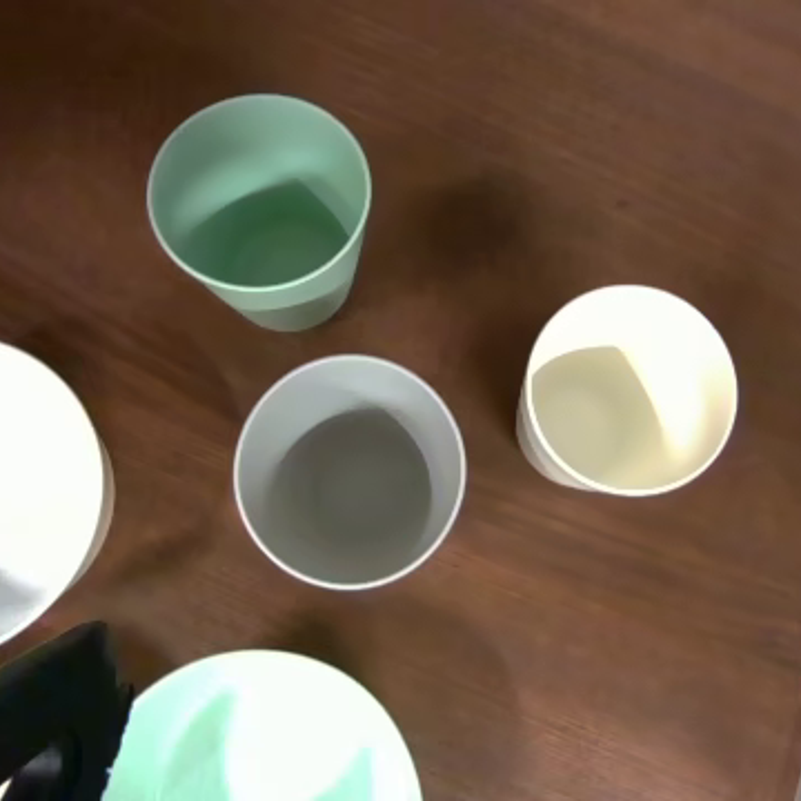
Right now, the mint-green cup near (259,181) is 26.1cm from the gripper tips.
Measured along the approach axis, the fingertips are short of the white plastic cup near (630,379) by 22.7cm.
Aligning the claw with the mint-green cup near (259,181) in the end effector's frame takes 9.1cm left and 2.2cm up.
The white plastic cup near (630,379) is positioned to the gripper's right.
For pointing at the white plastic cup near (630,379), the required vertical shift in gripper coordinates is down.
